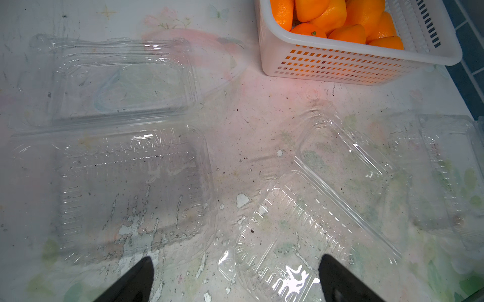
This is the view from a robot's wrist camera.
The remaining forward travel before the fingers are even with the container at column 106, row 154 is 15.2 centimetres.
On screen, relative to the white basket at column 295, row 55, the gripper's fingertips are lower.
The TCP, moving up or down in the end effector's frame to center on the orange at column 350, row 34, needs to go 13.8 centimetres up.
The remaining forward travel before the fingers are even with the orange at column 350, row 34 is 28.1 centimetres.
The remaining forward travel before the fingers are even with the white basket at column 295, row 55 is 22.8 centimetres.
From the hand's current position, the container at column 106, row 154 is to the left.
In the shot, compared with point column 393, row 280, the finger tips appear higher.
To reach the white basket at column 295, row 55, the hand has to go right.
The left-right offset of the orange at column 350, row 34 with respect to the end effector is 19.1 centimetres to the right.
